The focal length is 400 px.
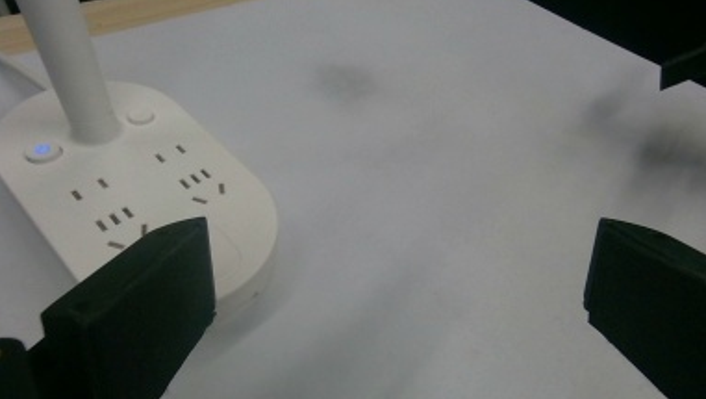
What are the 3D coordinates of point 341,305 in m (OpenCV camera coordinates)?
(-0.006, 0.058, 0.221)

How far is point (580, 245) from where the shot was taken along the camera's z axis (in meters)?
0.28

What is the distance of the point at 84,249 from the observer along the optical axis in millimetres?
182

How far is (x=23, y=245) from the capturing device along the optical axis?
209 mm

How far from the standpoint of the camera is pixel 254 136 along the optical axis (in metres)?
0.29

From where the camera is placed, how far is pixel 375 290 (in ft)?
0.76

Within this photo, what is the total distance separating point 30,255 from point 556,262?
0.31 meters

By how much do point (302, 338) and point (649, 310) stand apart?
0.16 m

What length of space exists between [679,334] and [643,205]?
32.3 cm

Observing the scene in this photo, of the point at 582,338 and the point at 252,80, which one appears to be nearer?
the point at 582,338

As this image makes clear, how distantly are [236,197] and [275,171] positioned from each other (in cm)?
6.2

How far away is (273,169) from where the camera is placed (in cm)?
27.6

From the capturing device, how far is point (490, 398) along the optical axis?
0.664ft

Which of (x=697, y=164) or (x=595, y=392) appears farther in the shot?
(x=697, y=164)

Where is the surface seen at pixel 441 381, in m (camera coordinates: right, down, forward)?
(0.046, 0.093, 0.203)

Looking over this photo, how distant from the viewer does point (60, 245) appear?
0.18m

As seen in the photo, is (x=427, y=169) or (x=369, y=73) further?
(x=369, y=73)
